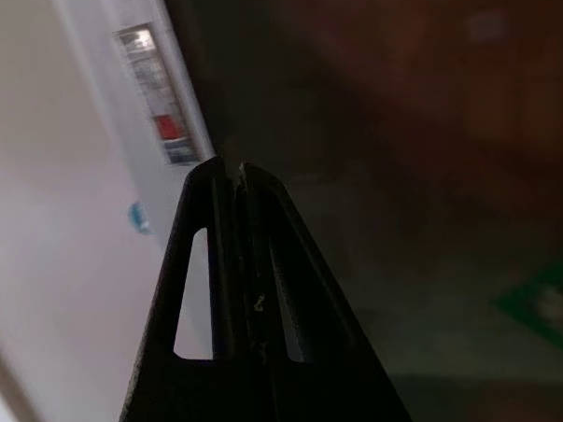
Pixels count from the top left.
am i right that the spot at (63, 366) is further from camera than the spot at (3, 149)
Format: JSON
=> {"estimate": true}
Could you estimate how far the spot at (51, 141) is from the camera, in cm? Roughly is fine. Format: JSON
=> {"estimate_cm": 74}
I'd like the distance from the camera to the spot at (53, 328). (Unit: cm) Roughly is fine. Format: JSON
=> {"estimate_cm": 100}
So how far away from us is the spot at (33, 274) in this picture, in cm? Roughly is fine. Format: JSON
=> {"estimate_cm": 94}
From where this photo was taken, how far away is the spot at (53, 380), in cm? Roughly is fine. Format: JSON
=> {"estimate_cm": 109}
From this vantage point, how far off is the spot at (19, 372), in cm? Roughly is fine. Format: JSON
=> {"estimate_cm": 115}
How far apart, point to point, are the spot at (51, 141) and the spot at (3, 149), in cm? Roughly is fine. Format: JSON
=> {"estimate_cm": 11}
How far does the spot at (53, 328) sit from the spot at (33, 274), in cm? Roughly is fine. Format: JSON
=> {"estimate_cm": 12}
